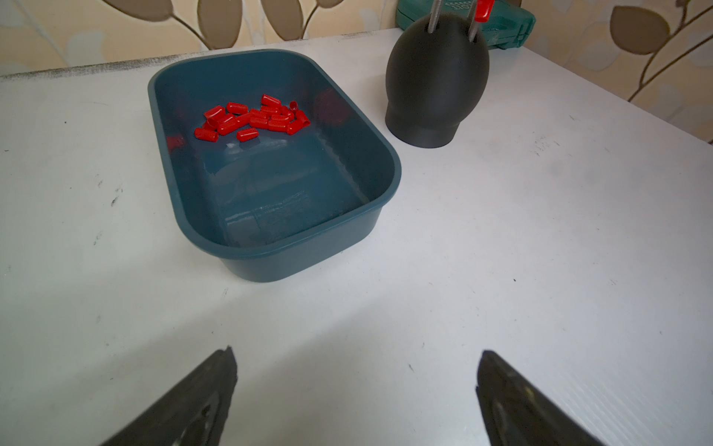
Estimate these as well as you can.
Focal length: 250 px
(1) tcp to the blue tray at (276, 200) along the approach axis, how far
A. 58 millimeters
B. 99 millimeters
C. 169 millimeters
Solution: C
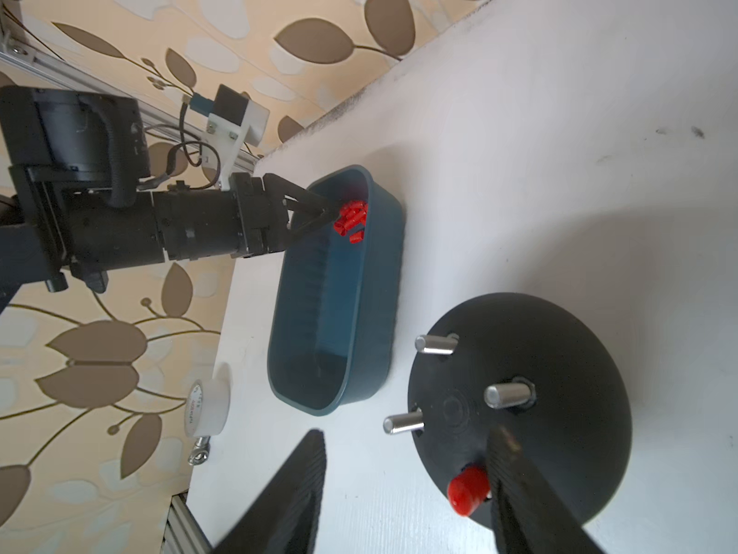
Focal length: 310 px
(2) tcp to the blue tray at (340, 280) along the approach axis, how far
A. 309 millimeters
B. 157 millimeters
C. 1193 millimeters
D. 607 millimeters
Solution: A
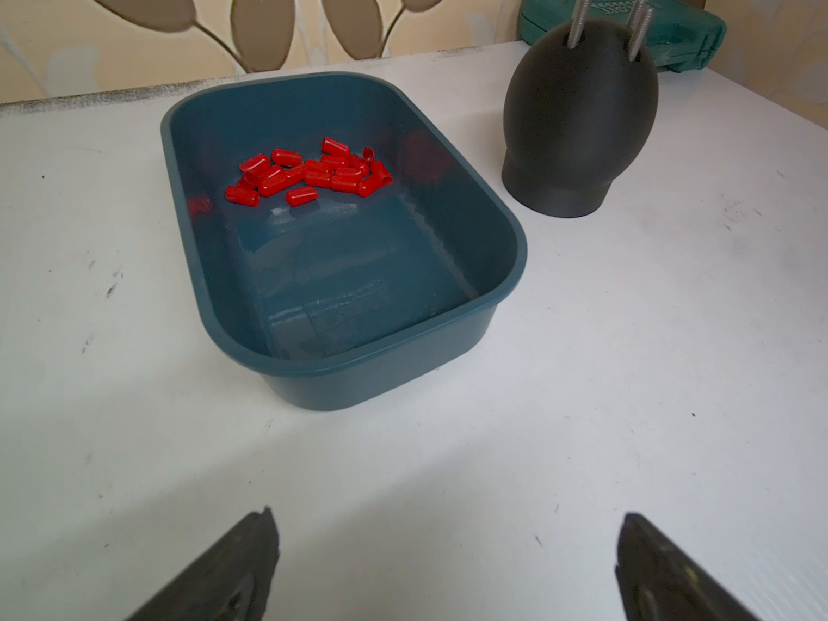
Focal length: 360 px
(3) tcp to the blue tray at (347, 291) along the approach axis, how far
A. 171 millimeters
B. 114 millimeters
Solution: A
